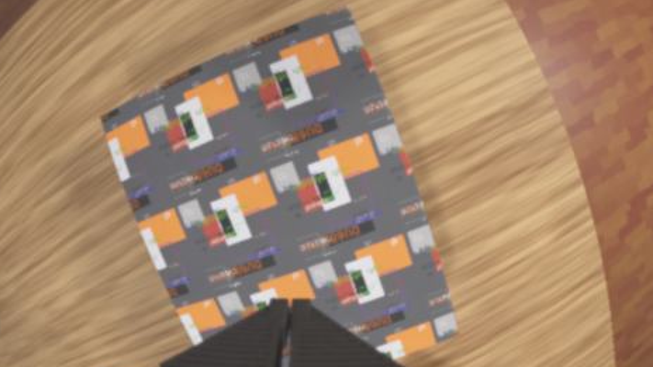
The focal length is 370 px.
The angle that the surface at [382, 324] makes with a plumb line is 90 deg.
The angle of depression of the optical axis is 84 deg.
